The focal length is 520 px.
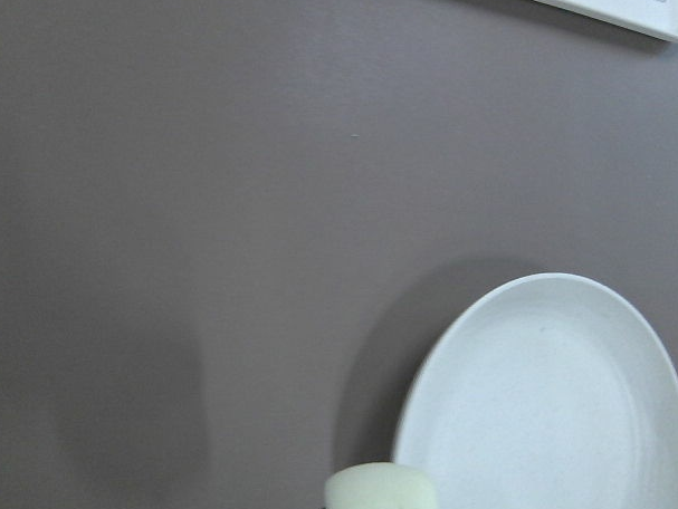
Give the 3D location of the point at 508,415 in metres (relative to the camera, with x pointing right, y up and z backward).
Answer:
(0.093, -0.088, -0.282)

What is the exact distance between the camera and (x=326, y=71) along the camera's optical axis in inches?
10.56

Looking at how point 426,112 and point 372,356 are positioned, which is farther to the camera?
point 426,112

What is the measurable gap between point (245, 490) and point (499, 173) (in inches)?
8.57

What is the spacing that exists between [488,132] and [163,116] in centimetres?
18.2

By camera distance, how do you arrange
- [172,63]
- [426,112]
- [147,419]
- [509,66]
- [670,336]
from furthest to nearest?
[670,336], [509,66], [426,112], [172,63], [147,419]

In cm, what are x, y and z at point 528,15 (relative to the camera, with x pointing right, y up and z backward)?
(12.1, 15.3, -33.1)

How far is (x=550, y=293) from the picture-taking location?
0.28m

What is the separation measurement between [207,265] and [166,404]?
6.2 cm

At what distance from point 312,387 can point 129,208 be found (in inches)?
4.51

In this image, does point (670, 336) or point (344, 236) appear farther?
point (670, 336)

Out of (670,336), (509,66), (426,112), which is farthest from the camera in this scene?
(670,336)

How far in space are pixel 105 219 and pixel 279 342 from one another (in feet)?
0.30

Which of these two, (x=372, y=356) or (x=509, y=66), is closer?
(x=372, y=356)

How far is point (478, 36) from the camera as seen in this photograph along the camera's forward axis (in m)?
0.31

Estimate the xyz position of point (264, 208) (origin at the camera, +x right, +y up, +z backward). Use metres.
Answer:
(-0.035, 0.022, -0.246)

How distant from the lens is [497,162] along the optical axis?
1.003ft

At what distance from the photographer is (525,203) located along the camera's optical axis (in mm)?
310

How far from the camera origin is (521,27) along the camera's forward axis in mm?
327

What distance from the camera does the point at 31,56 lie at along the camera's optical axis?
215mm

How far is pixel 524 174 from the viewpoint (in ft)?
1.03

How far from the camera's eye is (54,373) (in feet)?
0.67

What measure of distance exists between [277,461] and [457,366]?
101mm
